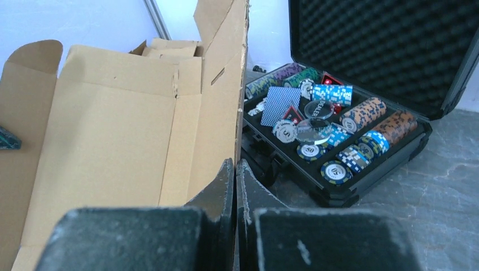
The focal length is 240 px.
**Question:** in the photo, does the smaller brown cardboard box at <127, 125> have to go down or up to get to the case at <396, 47>?
**Answer:** up

**Question:** Is the poker chip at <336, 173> too wide to fit between gripper fingers opened all the way to 70 mm? Reply YES or NO.
**Answer:** NO

**Question:** Pick the case at <396, 47> as your reference: is the smaller brown cardboard box at <127, 125> to the left or to the right in the frame?
**Answer:** left

**Question:** The smaller brown cardboard box at <127, 125> stays where it is. Does the poker chip need to be moved left or right to reach it?
**Answer:** left

**Question:** Judging by the image, which way, down or up, should the case at <396, 47> go to reach the poker chip?
**Answer:** down

